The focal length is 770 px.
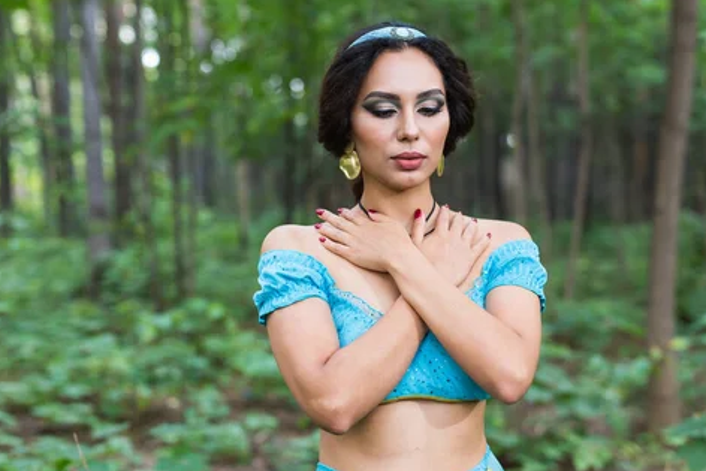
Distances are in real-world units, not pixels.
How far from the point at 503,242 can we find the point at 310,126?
720 centimetres

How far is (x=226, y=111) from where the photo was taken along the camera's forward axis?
28.2ft

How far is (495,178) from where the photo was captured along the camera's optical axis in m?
18.9

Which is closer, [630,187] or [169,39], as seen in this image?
[169,39]

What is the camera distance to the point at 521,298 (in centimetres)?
185

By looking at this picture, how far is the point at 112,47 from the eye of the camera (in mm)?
9129

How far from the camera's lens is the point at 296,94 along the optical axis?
855cm

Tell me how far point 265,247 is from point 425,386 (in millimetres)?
529

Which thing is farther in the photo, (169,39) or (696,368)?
(169,39)

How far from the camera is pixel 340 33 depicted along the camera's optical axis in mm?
12106

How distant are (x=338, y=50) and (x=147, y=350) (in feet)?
16.5

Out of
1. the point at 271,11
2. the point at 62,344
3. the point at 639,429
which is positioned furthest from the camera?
the point at 271,11

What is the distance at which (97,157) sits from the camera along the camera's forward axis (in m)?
9.81

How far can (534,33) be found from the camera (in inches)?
549

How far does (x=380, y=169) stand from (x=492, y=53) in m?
11.6

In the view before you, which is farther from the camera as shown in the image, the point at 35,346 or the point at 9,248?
the point at 9,248

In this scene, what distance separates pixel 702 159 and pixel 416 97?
1229 cm

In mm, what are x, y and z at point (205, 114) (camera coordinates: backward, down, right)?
(-7667, -1197, -1453)

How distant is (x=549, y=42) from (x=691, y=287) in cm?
556

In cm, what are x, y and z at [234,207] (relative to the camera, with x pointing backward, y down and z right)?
(-2510, -92, -385)

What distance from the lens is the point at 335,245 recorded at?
1936 mm

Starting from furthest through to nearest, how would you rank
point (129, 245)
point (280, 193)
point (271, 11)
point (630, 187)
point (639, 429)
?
1. point (280, 193)
2. point (630, 187)
3. point (129, 245)
4. point (271, 11)
5. point (639, 429)

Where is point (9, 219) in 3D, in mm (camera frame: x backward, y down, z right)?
(-15846, -333, -6932)
